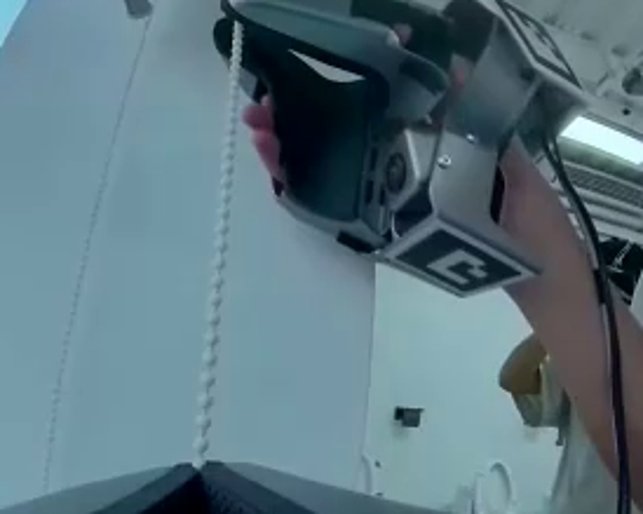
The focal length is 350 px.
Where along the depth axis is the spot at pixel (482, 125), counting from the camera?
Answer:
I'd say 0.156 meters.
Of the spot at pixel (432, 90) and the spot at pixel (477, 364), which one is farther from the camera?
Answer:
Farther: the spot at pixel (477, 364)
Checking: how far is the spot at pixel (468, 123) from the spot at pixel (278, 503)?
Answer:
About 0.156 meters apart.
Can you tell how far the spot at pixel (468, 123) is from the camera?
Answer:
It's roughly 0.154 meters from the lens.
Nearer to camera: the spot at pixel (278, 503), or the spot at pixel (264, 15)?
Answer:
the spot at pixel (278, 503)
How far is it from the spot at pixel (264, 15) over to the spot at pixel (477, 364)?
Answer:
2.977 meters
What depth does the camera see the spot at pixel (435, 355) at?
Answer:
Maybe 2.684 meters.
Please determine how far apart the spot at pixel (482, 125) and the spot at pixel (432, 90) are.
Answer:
Straight line: 0.028 meters.
